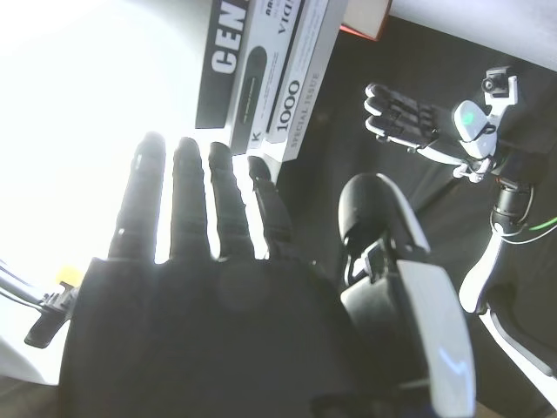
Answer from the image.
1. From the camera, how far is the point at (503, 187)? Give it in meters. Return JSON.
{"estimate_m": 0.429}
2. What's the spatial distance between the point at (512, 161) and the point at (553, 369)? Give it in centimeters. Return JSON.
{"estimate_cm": 30.1}
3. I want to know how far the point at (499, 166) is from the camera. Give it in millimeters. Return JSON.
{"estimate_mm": 408}
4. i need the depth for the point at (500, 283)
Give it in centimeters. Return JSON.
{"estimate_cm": 48.3}
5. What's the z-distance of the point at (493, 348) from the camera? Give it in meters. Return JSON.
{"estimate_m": 0.827}
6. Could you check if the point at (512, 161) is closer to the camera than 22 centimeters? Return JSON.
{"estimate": false}
